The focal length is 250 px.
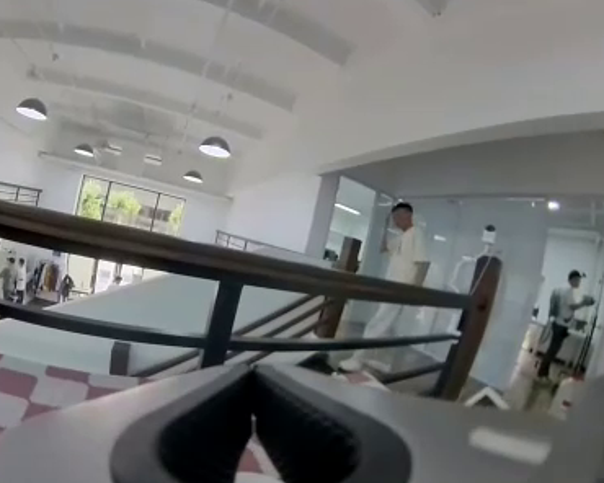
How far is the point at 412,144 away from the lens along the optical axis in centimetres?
211.1

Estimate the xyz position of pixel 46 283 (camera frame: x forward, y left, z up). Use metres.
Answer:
(3.291, 5.107, -0.881)

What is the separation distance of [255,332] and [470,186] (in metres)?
3.316

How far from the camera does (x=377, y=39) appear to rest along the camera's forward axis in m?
2.505

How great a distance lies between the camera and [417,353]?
3.483 metres

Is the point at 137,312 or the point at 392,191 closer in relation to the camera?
the point at 137,312

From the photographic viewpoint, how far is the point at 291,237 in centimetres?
391.3

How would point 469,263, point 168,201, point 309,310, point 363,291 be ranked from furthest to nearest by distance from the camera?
1. point 168,201
2. point 469,263
3. point 309,310
4. point 363,291

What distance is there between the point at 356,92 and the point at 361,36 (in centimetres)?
71.5

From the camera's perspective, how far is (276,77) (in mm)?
3380

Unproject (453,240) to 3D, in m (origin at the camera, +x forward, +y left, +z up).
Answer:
(3.593, -2.278, 0.014)

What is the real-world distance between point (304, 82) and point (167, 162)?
3.384 m

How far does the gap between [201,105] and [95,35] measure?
2.178m

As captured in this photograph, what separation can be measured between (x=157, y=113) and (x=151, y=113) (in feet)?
0.523

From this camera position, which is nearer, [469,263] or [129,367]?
[129,367]

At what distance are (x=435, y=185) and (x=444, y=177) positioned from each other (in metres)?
0.361

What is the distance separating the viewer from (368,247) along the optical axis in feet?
14.456

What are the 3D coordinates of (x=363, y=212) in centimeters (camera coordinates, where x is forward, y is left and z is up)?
(452.6, -111.4, 51.3)

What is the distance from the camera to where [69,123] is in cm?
355.0

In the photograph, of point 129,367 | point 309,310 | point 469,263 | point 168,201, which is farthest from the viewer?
point 168,201

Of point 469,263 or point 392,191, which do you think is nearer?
point 469,263

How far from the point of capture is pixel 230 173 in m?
5.515

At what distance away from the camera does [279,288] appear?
2.002 feet
